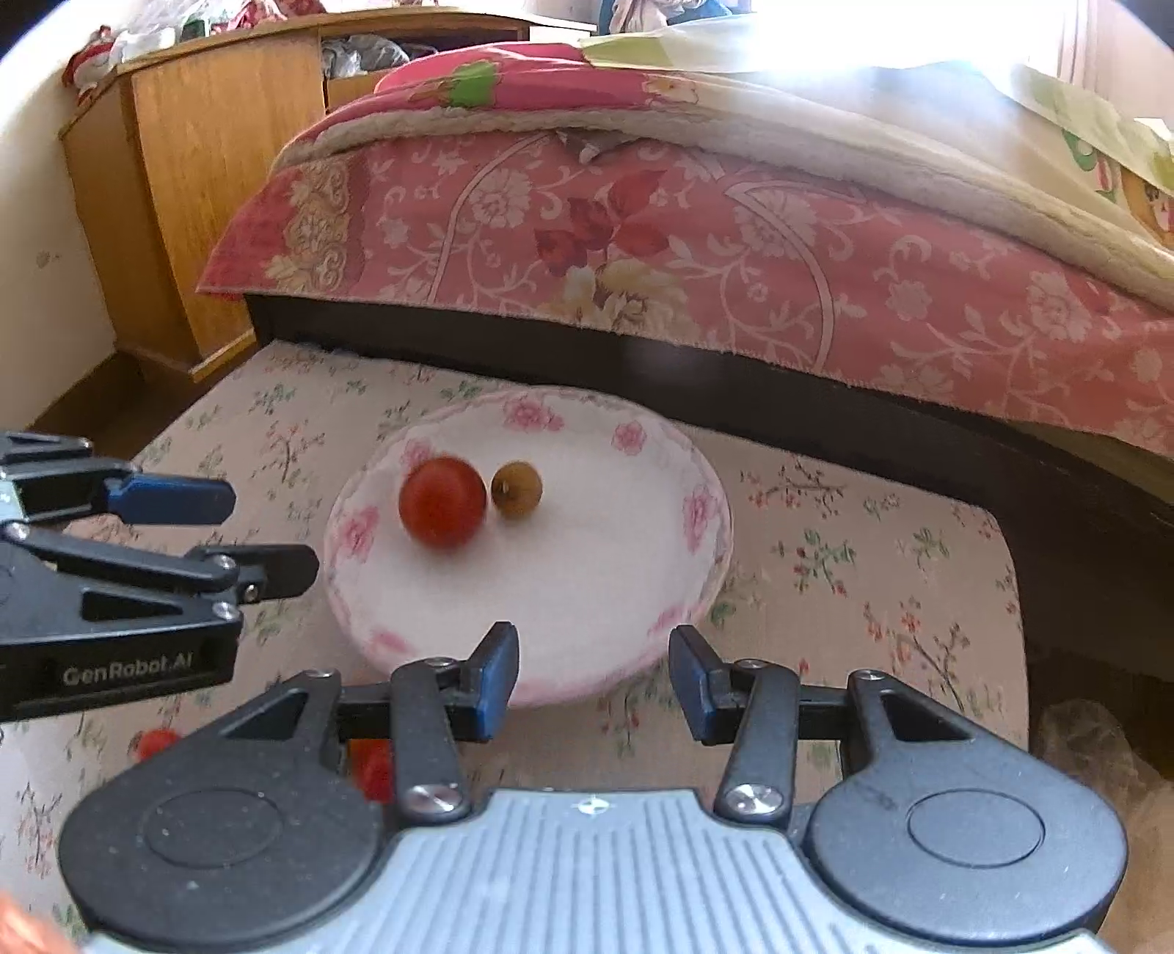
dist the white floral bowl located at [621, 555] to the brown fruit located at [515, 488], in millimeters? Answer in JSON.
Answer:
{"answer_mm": 58}
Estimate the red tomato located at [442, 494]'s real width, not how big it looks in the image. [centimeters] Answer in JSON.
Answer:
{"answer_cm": 3.9}
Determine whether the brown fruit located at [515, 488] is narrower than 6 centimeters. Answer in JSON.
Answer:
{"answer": true}
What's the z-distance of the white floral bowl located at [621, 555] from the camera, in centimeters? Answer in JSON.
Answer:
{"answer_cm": 24.7}
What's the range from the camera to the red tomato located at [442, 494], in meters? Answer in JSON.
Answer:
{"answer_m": 0.233}
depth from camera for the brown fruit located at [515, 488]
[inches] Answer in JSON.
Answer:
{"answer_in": 10.0}
